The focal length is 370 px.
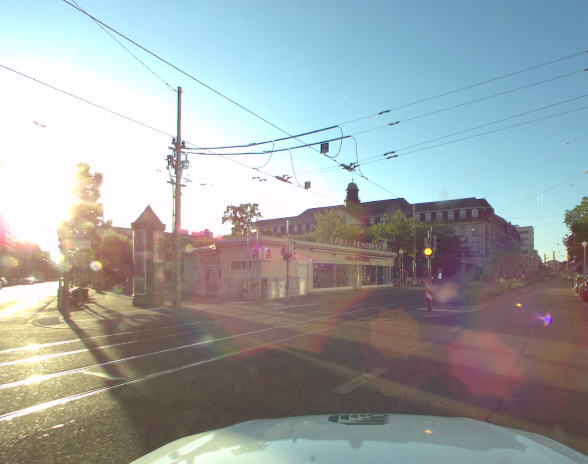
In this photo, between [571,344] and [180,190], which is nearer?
[571,344]

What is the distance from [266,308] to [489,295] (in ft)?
42.6

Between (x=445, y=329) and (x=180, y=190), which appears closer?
(x=445, y=329)

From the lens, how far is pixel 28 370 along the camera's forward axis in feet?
20.3

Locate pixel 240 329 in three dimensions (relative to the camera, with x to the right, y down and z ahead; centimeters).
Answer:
(-135, 259, 1011)

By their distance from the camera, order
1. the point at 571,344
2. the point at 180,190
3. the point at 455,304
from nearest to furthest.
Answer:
the point at 571,344, the point at 455,304, the point at 180,190

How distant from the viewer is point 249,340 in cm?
822

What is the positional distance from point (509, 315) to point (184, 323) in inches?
427

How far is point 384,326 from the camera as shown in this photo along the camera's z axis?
9879 millimetres

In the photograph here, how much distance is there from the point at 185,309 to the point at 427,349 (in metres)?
11.9

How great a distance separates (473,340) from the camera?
7.52 m

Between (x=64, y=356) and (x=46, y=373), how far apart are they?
1.45 metres

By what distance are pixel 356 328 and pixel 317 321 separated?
2.07 meters

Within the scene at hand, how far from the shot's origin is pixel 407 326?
32.4ft

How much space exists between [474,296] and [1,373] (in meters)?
18.2

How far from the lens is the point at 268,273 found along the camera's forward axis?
2526cm

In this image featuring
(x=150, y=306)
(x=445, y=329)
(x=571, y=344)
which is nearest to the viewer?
(x=571, y=344)

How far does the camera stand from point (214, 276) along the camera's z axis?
105ft

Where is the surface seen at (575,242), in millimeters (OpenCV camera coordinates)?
(54006, 1572, 64361)

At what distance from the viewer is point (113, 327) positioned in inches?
445

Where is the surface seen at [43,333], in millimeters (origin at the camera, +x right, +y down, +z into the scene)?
(-6306, 2645, 10576)

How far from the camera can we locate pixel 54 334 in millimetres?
10311
